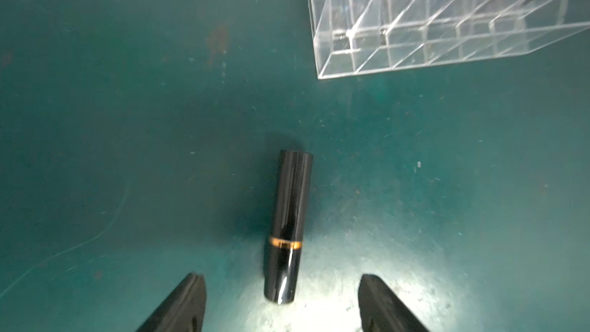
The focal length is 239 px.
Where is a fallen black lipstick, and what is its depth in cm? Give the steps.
Pixel: (286, 220)
Endpoints: (272, 225), (303, 229)
Span in pixels = sqrt((303 - 272)^2 + (229 - 225)^2) = 31 px
True span: about 1.7 cm
Depth = focal length * true span / span in pixels = 239 * 1.7 / 31 = 13.1 cm
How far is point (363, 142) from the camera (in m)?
0.149
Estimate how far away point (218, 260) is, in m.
0.144
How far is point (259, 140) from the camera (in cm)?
14.6
